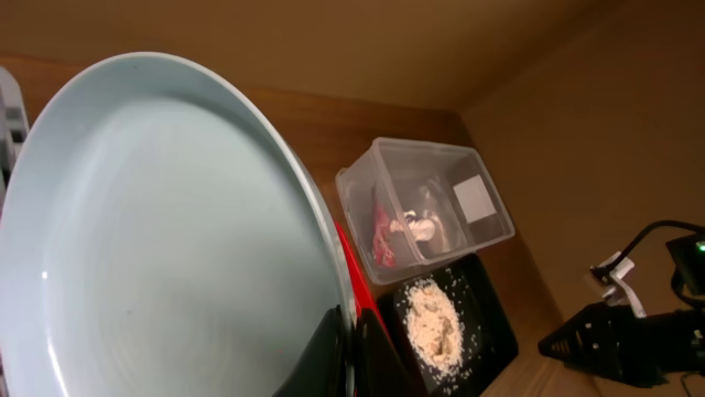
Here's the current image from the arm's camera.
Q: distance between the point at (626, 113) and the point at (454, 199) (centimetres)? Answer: I'd say 39.7 centimetres.
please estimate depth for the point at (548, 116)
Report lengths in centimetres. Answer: About 82.8 centimetres from the camera.
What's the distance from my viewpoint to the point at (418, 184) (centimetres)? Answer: It's 68.4 centimetres away.
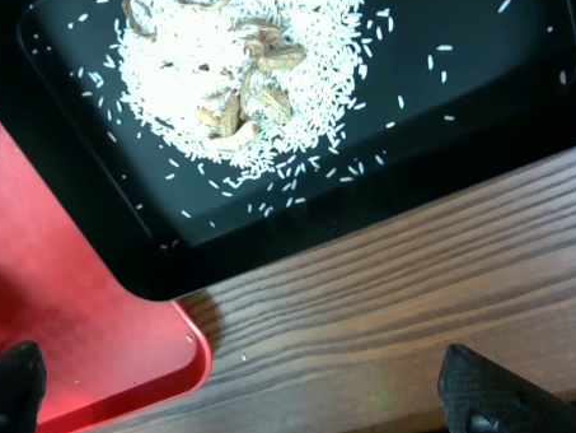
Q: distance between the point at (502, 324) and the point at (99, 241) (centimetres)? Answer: I'd say 25.3 centimetres.
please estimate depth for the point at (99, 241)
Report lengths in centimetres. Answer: About 22.6 centimetres from the camera.
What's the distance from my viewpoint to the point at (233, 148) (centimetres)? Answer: It's 23.1 centimetres away.
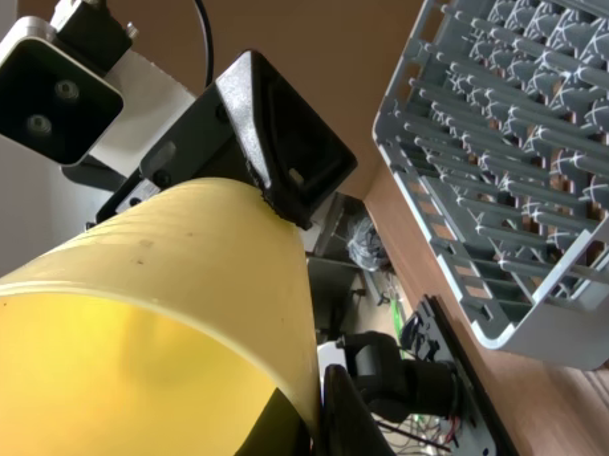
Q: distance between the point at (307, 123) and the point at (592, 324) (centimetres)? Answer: I'd say 29.8 centimetres.
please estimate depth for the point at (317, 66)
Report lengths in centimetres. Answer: About 76.4 centimetres from the camera.
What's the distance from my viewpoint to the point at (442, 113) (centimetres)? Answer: It's 59.9 centimetres away.
